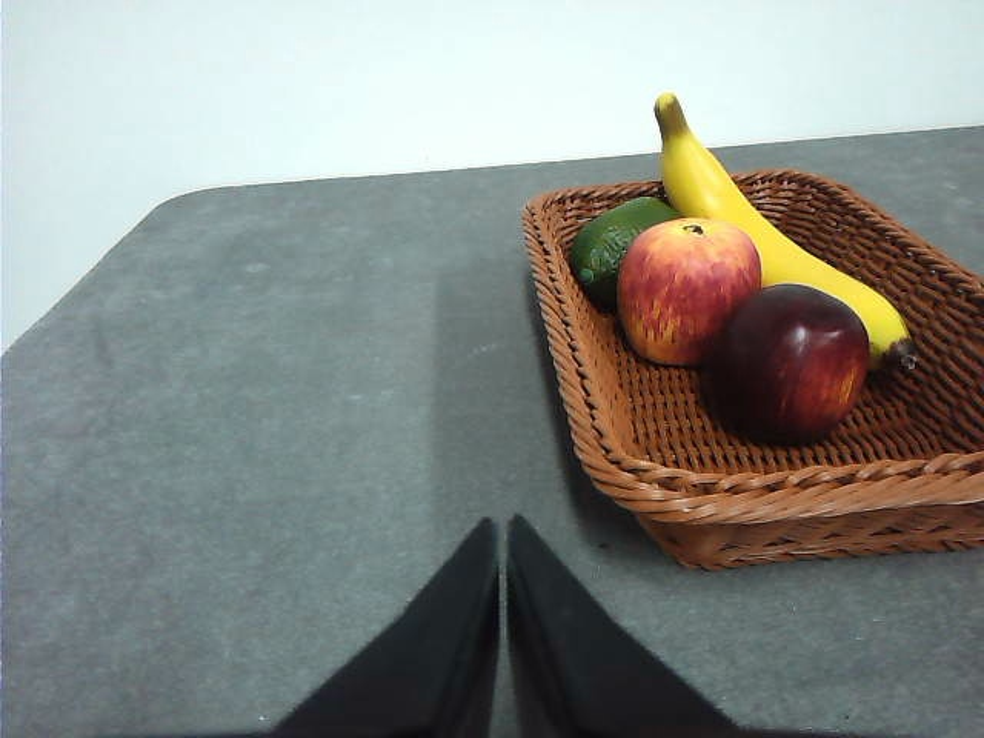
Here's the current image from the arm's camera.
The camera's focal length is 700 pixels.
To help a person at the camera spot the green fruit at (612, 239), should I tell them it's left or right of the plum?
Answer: left
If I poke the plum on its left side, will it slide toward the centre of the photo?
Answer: no
